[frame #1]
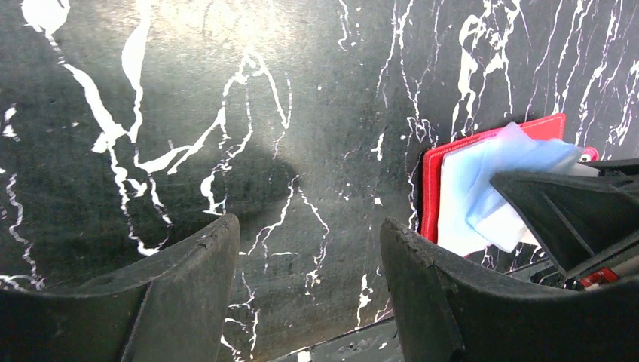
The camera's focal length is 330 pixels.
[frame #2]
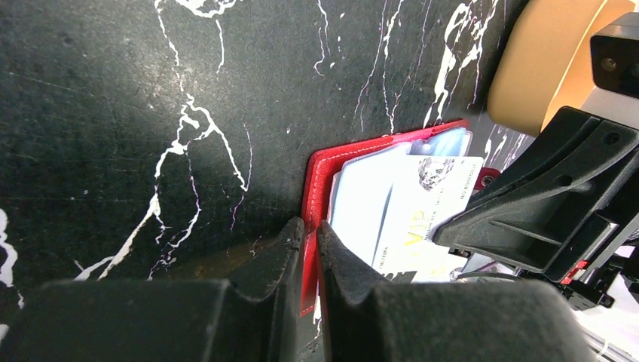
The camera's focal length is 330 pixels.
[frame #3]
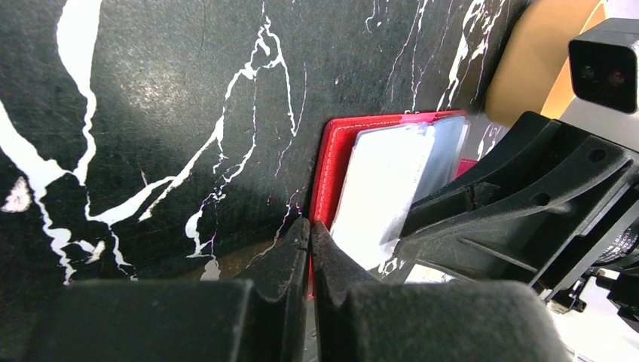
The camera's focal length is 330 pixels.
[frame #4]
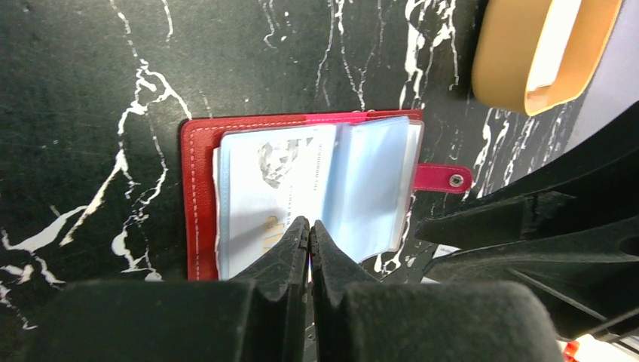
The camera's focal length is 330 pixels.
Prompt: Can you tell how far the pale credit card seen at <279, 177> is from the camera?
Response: Around 15.1 cm.

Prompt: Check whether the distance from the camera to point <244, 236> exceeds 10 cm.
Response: Yes.

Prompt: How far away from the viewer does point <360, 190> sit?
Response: Around 19.2 cm.

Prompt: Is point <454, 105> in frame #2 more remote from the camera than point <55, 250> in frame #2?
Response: Yes.

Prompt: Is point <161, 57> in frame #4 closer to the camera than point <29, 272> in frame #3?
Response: No.

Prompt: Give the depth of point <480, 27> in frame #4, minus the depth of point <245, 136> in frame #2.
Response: 12.5 cm.

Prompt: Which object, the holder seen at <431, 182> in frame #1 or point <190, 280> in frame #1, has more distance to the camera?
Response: The holder seen at <431, 182> in frame #1.

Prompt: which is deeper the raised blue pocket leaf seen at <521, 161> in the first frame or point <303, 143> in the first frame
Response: The raised blue pocket leaf seen at <521, 161> in the first frame.

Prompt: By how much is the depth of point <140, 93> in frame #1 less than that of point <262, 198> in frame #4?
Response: 2.2 cm.

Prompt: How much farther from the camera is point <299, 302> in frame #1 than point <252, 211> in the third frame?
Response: 7.5 cm.

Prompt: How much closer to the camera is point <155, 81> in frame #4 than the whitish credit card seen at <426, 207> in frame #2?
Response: 8.9 cm.

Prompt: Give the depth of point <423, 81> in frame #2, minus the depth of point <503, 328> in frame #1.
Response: 12.0 cm.

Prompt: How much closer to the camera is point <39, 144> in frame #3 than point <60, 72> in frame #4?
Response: 2.5 cm.

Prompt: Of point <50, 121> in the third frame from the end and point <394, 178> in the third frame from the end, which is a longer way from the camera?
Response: Point <394, 178> in the third frame from the end.

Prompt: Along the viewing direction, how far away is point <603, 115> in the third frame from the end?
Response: Around 20.6 cm.

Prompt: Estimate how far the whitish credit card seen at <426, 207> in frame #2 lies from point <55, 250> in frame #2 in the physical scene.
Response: Around 17.7 cm.

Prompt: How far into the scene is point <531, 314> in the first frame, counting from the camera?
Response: Around 4.7 cm.

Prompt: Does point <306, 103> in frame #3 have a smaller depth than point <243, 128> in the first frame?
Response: Yes.

